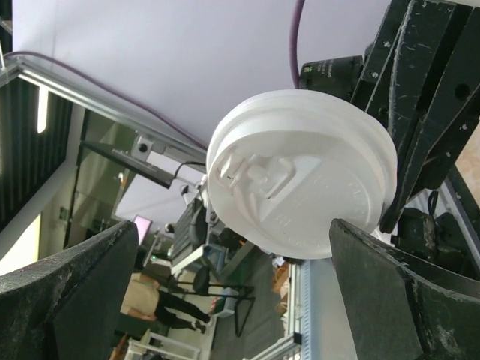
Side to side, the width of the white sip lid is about 76 millimetres.
